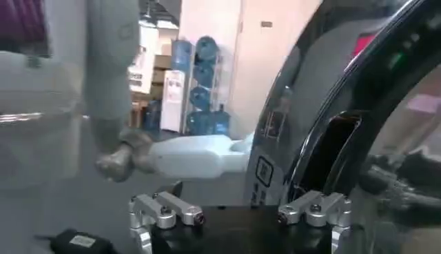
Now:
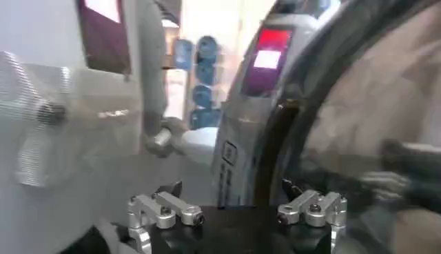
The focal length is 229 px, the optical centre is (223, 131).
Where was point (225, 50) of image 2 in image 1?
[224, 51]
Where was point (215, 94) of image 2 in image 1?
[213, 96]
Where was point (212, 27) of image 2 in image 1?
[210, 28]
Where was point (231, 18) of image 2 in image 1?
[230, 18]
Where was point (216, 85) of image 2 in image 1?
[215, 87]
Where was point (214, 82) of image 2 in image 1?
[213, 84]
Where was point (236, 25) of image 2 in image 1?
[236, 26]
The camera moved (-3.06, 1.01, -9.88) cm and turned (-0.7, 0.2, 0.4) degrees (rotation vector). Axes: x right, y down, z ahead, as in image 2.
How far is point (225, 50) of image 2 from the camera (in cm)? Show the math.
In image 1: (224, 51)
Lens distortion: small
With the camera's turn undone = (224, 51) rotated by (0.7, -0.2, -0.4) degrees = (223, 48)
Shift in x = 223 − 225 = -2 px, too small to triangulate
Estimated depth ≈ 333.3 cm
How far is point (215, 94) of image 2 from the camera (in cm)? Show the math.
In image 1: (213, 96)
Lens distortion: small
With the camera's turn undone = (213, 96) rotated by (0.7, -0.2, -0.4) degrees = (212, 93)
Shift in x = 212 − 215 = -3 px, too small to triangulate
Estimated depth ≈ 331.9 cm
